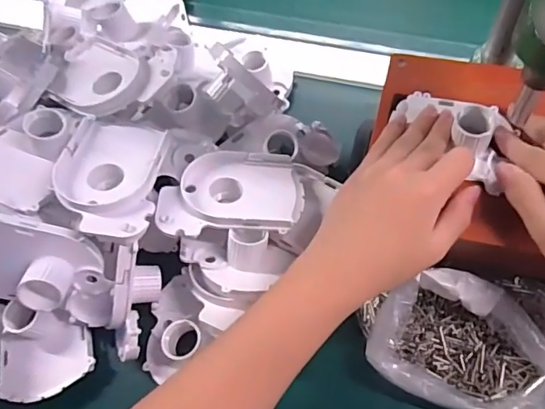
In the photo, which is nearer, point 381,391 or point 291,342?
point 291,342

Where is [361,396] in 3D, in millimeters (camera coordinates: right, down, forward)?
(63, 134, 339)

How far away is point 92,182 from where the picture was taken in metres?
0.360

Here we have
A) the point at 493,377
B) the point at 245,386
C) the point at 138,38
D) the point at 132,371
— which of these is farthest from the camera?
the point at 138,38

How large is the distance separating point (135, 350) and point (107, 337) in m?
0.045

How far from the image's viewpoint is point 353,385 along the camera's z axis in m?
0.342

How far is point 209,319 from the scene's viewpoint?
34.1cm

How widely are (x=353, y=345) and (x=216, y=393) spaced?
11.6 cm

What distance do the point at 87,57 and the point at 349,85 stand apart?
0.237 meters

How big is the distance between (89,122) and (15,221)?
9.1 cm

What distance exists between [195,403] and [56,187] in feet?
0.559

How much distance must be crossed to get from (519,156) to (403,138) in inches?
3.01

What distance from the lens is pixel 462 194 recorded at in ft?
1.006

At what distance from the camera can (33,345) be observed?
1.253 feet

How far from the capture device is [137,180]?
1.151 ft

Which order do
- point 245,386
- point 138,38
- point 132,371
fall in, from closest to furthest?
point 245,386 → point 132,371 → point 138,38

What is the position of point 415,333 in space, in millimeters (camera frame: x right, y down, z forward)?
(103, 93, 343)

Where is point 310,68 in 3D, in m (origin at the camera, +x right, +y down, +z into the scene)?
(0.038, -0.133, 0.480)

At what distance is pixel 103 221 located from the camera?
334mm

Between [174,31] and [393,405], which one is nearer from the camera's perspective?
[393,405]

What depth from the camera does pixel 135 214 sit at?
33.9 centimetres

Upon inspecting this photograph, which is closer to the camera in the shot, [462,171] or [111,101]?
[462,171]

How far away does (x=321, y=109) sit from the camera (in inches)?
19.24
